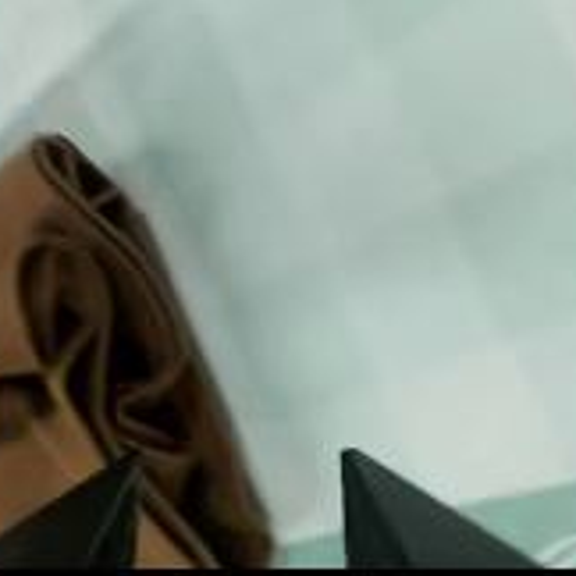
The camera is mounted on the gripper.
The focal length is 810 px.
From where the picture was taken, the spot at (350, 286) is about 22.8 cm away.
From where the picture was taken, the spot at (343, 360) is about 23.6 cm away.
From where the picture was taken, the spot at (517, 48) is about 18.9 cm away.
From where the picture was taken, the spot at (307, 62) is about 21.6 cm away.
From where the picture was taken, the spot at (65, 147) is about 25.0 cm away.
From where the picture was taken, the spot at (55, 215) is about 24.2 cm away.
